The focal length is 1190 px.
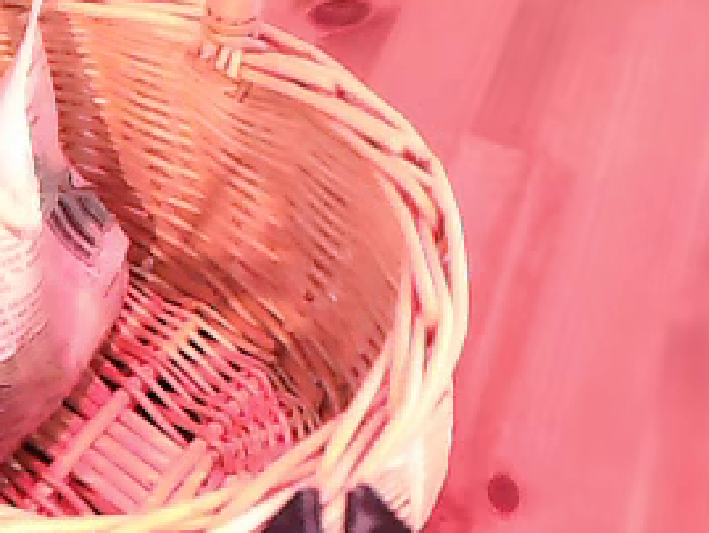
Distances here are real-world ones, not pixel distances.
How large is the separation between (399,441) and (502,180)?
0.23 meters

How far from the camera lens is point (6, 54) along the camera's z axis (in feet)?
1.12

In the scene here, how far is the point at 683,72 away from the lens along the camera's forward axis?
1.703 ft

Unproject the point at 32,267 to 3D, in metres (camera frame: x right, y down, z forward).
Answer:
(-0.085, 0.000, 0.312)

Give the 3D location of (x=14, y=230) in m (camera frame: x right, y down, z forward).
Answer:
(-0.086, -0.009, 0.298)

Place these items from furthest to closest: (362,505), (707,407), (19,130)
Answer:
1. (707,407)
2. (19,130)
3. (362,505)

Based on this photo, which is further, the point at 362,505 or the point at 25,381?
the point at 25,381

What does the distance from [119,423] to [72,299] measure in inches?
1.87

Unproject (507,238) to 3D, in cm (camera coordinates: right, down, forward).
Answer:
(5.7, -1.0, 45.0)

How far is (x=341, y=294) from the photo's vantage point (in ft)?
1.12

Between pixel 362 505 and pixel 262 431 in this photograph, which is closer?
pixel 362 505

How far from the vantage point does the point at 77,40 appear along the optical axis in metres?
0.34

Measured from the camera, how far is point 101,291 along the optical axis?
350 millimetres

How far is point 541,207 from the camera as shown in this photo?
0.46 m

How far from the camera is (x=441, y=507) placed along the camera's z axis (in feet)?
1.25

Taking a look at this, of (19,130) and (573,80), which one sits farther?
(573,80)

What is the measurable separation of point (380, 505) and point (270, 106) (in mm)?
216

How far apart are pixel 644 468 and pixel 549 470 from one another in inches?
1.29

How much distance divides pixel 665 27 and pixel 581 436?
0.710ft

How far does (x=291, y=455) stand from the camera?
248 mm

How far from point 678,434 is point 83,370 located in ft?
0.66

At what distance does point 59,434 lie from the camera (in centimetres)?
35.7

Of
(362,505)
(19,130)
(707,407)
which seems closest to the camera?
(362,505)
